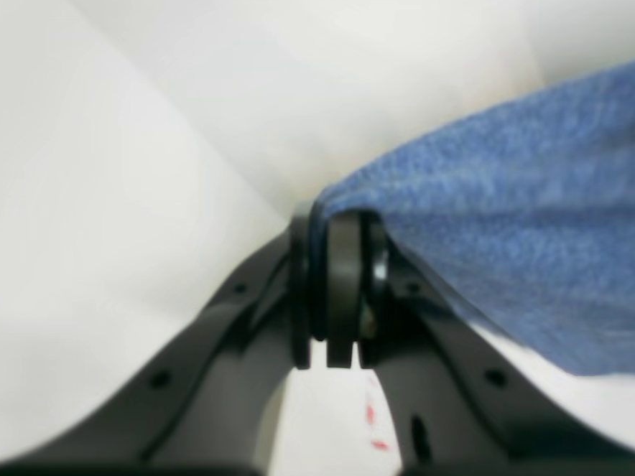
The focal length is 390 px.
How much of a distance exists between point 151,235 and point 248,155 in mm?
207

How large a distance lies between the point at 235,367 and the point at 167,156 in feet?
1.867

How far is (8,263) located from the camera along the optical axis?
418 millimetres

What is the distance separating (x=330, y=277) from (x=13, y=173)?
0.482 meters

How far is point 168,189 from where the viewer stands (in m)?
0.584

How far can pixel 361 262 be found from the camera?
3.70 inches

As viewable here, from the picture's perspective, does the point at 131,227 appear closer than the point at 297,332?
No

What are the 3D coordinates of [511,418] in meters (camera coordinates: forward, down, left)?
(0.054, 0.026, -0.028)

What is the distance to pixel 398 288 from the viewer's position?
85 mm

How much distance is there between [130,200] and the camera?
21.03 inches

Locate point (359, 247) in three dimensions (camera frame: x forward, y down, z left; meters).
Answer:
(0.095, 0.002, -0.010)

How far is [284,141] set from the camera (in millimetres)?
616

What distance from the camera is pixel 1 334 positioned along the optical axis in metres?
0.409

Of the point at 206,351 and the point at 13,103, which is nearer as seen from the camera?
the point at 206,351

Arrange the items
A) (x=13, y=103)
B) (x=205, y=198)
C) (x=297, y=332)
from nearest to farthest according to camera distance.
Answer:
(x=297, y=332) → (x=13, y=103) → (x=205, y=198)

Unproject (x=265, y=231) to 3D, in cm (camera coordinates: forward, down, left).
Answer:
(72.7, -1.2, 9.6)

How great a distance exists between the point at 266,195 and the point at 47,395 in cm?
43.7

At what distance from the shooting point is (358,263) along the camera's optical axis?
93mm

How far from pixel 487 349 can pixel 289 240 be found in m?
0.053

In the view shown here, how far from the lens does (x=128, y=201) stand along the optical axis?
532mm

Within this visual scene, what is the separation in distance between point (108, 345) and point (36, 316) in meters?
0.087

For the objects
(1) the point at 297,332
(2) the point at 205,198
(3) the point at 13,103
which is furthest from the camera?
(2) the point at 205,198

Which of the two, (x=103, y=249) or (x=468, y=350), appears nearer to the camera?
(x=468, y=350)
